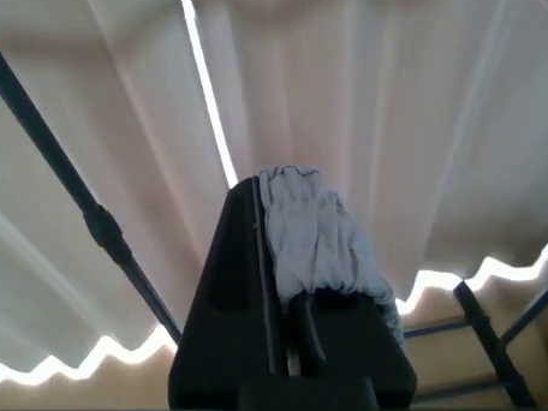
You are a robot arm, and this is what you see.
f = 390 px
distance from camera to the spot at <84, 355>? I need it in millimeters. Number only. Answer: 1129
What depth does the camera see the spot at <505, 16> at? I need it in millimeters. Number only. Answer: 540
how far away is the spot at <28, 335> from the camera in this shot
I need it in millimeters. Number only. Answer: 963
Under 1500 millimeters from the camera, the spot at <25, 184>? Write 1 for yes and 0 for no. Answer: 1
